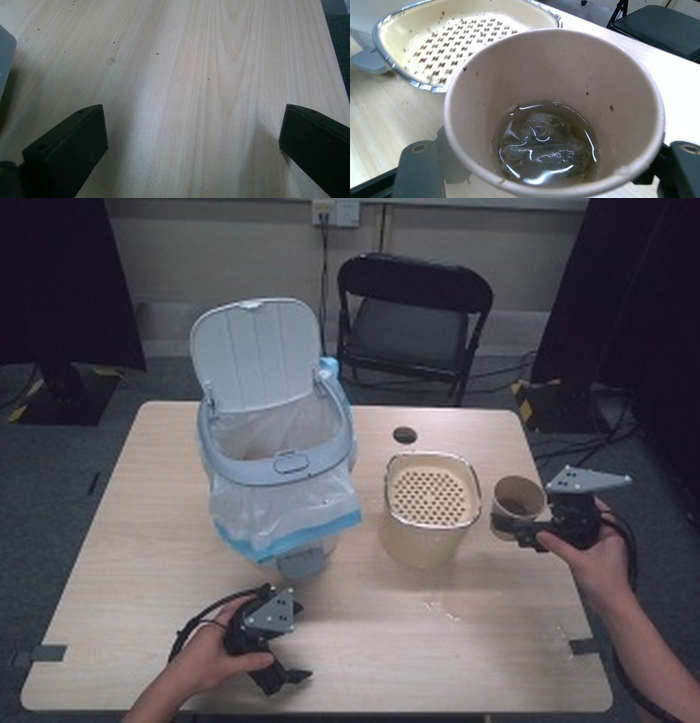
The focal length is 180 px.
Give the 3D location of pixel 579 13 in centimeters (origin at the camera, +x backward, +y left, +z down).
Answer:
(-169.1, -52.3, -80.8)

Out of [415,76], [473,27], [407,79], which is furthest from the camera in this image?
[473,27]

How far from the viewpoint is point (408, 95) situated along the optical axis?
27.3 cm

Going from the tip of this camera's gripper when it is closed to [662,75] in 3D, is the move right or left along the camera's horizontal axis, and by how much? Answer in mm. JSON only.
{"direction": "right", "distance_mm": 230}

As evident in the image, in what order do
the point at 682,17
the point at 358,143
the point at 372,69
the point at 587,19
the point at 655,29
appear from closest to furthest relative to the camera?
the point at 358,143 < the point at 372,69 < the point at 655,29 < the point at 682,17 < the point at 587,19

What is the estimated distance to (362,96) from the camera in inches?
10.67

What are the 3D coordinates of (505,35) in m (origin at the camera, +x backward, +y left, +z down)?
(-0.194, 0.021, -0.069)

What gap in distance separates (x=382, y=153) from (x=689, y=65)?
0.500 m

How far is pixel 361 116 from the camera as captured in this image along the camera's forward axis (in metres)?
0.250

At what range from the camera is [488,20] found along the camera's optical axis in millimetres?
212

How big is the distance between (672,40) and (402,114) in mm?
1017

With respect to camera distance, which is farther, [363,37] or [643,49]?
[643,49]

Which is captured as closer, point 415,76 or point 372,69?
point 415,76

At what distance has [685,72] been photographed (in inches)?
12.36

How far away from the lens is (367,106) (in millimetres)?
260

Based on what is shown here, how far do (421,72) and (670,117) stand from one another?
318mm

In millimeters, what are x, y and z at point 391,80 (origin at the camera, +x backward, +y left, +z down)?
(-293, 219, -30)

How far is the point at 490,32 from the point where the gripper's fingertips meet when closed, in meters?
0.124

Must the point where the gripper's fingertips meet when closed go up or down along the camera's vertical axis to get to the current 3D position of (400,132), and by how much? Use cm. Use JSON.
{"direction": "down", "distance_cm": 3.8}

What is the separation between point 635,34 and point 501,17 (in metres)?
0.848

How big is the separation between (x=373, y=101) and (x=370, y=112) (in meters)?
0.023

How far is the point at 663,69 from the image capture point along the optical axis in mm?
318

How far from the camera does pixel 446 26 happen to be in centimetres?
20.3

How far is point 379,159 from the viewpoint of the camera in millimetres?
211

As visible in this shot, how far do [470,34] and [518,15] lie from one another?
0.189ft

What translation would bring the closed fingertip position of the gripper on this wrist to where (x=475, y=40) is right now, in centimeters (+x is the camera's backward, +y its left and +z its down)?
(-7.4, 6.1, -6.7)

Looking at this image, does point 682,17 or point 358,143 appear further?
point 682,17
